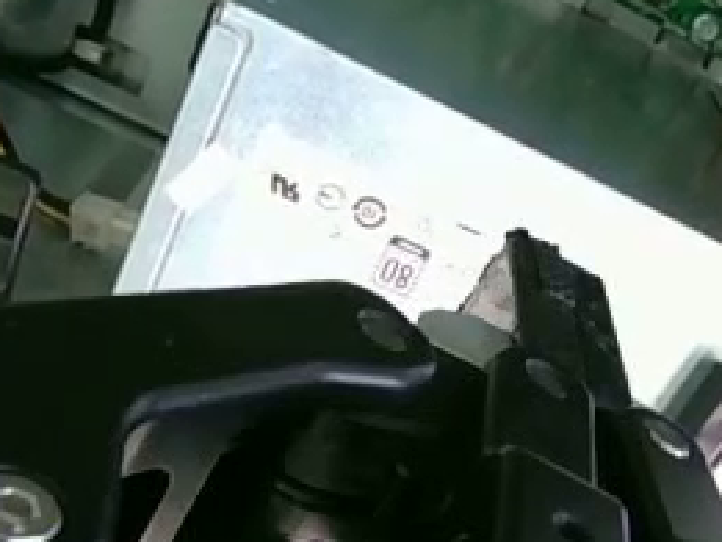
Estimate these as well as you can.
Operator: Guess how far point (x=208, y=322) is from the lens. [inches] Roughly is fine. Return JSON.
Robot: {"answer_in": 4}
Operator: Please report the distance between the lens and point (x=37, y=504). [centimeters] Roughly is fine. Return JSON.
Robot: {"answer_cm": 8}
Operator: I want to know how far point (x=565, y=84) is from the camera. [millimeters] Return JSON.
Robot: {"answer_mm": 264}
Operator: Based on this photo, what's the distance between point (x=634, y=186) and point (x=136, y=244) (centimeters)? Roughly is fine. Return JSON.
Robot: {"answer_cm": 10}
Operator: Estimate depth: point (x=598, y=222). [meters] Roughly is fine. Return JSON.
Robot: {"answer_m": 0.21}
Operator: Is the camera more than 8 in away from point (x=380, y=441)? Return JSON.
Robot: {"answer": false}
